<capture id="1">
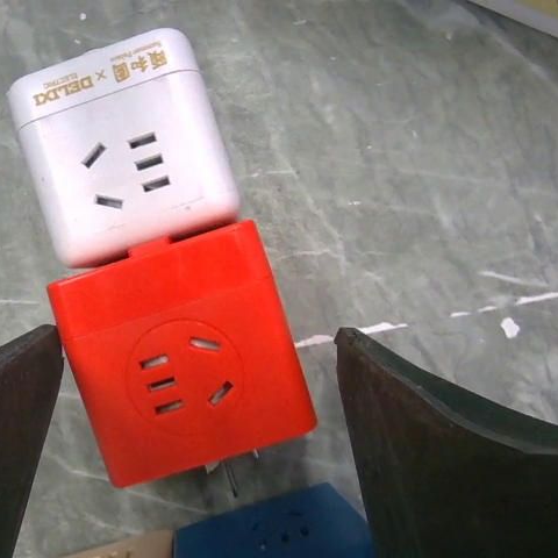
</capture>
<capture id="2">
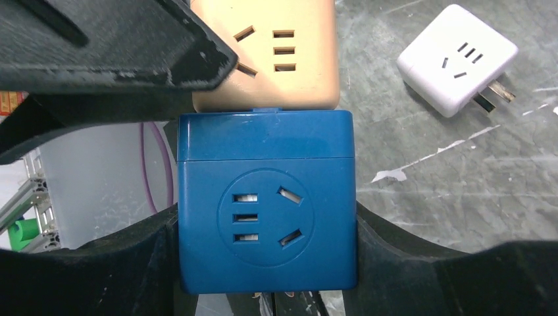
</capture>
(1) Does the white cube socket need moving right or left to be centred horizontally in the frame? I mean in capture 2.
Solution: Left.
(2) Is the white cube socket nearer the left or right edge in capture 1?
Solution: Left.
